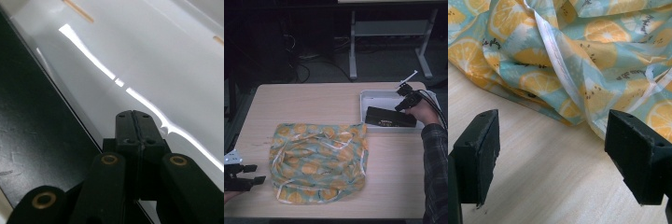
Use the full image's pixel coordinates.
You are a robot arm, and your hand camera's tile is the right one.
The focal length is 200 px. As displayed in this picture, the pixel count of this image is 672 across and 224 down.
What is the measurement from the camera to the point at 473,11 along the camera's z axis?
19.1 centimetres

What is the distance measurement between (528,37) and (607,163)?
11.2cm

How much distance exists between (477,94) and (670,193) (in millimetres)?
144

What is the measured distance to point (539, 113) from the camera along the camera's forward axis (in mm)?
169

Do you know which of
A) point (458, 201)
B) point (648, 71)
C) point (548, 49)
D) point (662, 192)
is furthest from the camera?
point (648, 71)

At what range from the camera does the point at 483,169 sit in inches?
2.80

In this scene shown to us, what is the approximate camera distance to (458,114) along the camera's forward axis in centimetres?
15.1

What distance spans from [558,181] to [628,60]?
0.098m

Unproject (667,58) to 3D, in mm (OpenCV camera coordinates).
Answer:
(73, -37, 148)

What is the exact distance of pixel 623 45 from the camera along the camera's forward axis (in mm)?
148

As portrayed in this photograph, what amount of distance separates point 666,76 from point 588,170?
0.125 meters

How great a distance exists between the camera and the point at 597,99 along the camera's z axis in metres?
0.128

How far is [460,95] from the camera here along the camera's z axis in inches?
6.19

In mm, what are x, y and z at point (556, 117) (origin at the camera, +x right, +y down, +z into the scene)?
(-3, 4, 169)

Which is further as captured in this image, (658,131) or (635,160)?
(658,131)

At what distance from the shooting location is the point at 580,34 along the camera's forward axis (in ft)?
0.709

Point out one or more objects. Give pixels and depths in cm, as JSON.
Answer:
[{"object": "orange-slice cloth", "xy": [598, 51], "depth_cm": 13.8}]

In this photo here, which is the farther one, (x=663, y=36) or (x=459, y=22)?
(x=459, y=22)
